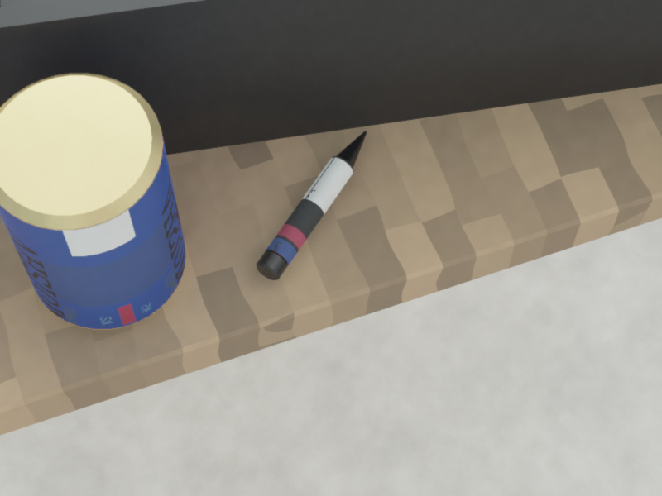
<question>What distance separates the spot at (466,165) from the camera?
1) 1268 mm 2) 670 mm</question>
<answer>2) 670 mm</answer>
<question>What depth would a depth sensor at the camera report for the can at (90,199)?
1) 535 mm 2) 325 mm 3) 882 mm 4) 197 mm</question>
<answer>1) 535 mm</answer>
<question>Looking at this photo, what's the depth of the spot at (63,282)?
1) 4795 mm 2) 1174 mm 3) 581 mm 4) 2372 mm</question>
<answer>3) 581 mm</answer>
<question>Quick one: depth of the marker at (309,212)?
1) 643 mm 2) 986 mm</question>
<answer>1) 643 mm</answer>
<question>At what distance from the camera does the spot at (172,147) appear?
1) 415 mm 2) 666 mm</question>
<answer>2) 666 mm</answer>
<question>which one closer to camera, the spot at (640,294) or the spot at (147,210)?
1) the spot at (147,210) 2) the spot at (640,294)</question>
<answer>1) the spot at (147,210)</answer>
